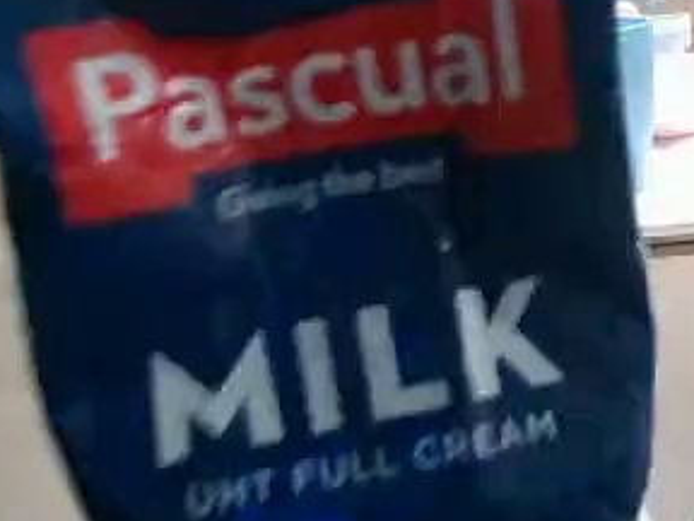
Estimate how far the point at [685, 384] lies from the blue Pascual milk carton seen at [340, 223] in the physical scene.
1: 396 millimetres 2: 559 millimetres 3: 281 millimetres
3: 281 millimetres
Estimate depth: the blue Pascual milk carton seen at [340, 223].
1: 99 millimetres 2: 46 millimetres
1: 99 millimetres
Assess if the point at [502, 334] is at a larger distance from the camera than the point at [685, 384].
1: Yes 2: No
2: No
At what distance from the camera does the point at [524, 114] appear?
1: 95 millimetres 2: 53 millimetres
1: 95 millimetres
